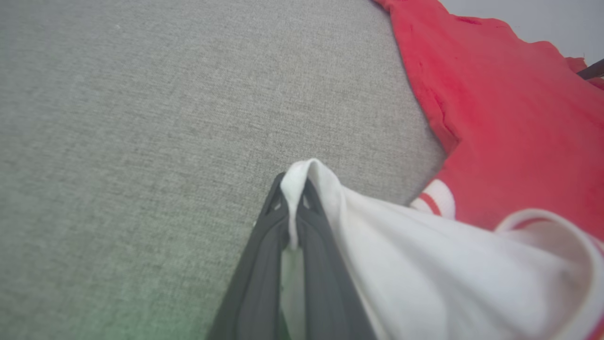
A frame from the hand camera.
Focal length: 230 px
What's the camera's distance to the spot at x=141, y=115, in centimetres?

11.1 cm

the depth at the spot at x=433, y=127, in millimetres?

136 mm

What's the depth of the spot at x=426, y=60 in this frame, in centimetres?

17.5 cm

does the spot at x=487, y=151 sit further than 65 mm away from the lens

Yes

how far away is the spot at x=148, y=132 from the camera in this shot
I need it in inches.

4.2 in

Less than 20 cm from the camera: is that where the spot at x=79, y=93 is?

Yes

